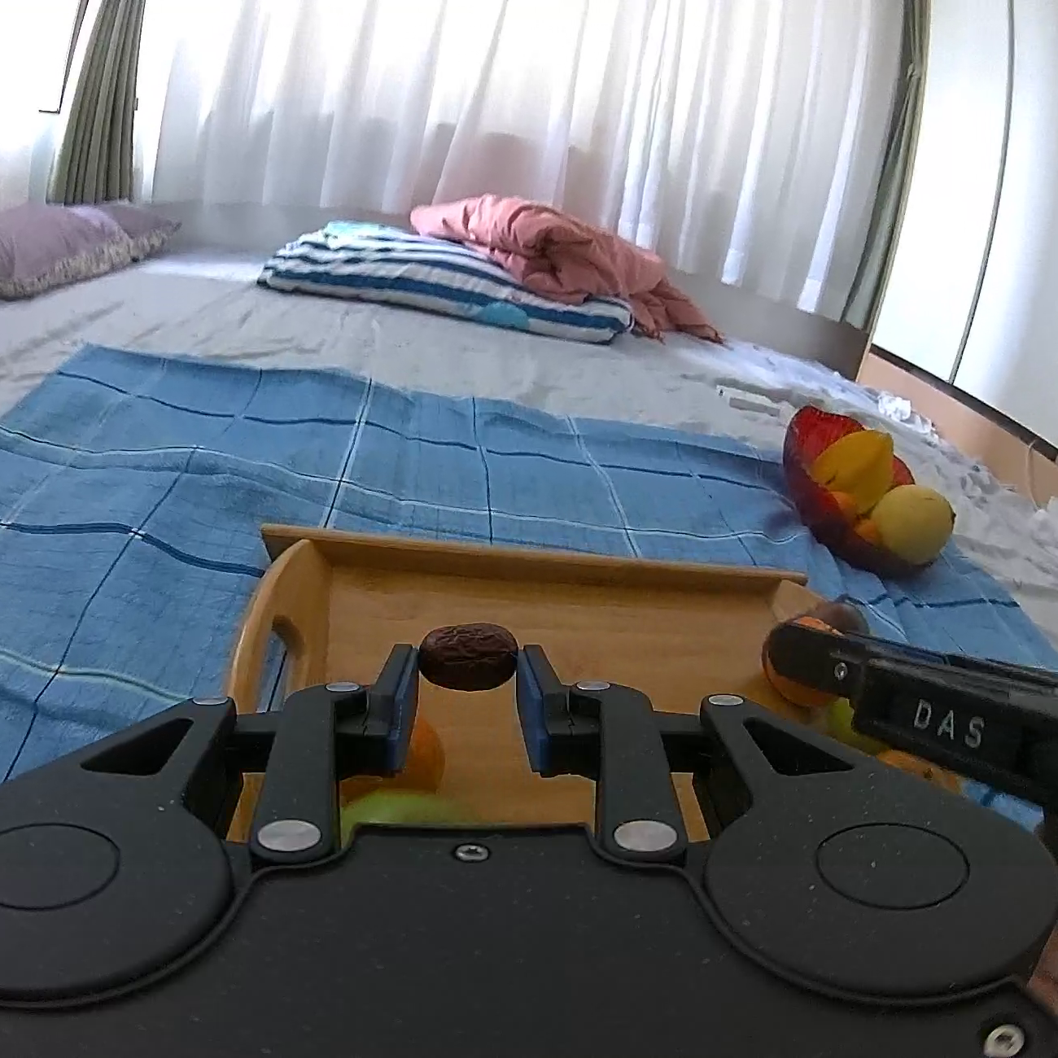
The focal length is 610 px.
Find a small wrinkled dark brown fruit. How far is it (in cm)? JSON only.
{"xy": [468, 656], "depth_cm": 15.2}
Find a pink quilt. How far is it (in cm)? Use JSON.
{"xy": [556, 245], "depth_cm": 104.8}
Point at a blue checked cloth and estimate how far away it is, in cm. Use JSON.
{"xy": [149, 489], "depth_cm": 36.3}
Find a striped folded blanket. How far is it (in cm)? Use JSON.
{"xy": [442, 277], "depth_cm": 104.8}
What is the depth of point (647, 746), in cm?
8.0
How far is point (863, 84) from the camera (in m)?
1.25
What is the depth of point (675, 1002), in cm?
3.6
